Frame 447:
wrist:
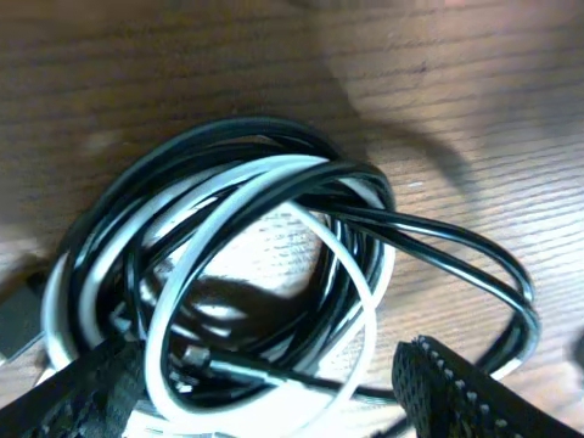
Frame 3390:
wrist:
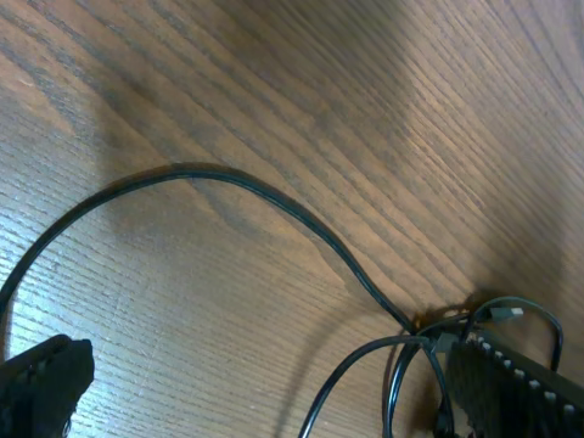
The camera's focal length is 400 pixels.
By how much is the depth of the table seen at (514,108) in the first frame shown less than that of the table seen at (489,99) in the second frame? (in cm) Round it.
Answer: 12 cm
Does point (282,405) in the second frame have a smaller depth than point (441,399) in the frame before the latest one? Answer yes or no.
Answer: No
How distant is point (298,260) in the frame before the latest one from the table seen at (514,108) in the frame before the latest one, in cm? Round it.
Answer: 9 cm
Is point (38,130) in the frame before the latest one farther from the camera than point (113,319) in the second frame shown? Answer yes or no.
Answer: No
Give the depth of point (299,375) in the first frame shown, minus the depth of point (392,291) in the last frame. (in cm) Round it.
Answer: -13 cm
